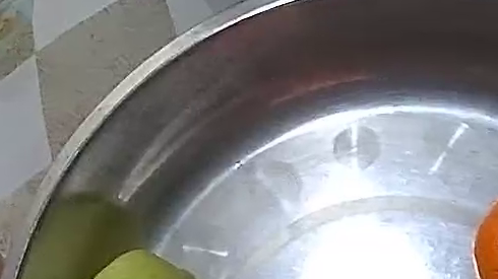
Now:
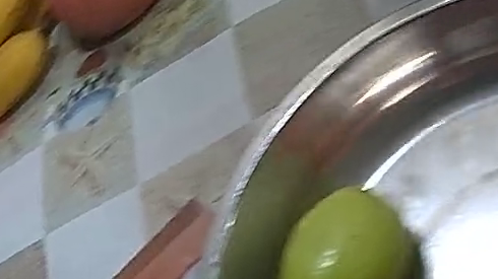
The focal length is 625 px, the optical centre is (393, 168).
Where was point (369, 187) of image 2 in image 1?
[163, 242]
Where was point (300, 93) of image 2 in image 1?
[80, 137]
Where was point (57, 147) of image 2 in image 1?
out of view
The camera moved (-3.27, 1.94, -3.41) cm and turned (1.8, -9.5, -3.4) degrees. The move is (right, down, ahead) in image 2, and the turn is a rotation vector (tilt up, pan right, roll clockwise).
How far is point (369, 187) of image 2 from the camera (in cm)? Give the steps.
Match in image 1: (163, 242)
Lens distortion: too large to triangulate
Depth ≈ 23.5 cm
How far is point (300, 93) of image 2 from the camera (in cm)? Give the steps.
Match in image 1: (80, 137)
Lens distortion: too large to triangulate
Depth ≈ 22.6 cm
